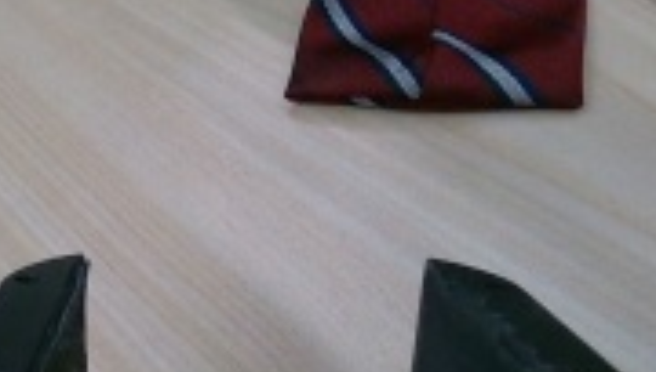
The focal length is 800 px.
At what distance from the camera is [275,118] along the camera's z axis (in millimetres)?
192

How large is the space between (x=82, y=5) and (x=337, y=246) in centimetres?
10.5

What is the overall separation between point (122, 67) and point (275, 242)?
68 millimetres

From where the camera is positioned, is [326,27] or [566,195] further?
[326,27]

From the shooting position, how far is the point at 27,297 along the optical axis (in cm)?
8.6

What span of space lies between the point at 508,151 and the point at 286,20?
0.214 ft

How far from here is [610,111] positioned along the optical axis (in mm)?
184

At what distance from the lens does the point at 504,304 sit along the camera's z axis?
89mm

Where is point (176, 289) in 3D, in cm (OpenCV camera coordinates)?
(-3.3, 2.3, 17.1)

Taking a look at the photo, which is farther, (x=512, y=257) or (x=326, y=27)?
(x=326, y=27)

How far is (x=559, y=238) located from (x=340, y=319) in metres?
0.046

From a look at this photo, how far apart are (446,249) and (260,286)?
3.9 cm

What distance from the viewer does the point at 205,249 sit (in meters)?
0.176

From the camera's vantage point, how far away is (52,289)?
0.088 m

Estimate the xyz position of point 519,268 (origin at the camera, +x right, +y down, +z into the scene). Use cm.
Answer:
(3.7, 1.7, 16.8)

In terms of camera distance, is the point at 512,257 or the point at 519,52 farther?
the point at 519,52

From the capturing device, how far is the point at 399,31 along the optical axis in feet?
0.644

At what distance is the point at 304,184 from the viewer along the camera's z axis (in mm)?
182

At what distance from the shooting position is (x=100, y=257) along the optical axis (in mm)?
178

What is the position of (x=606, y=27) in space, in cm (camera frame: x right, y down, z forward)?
(6.1, -3.5, 19.6)

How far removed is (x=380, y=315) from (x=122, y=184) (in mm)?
69
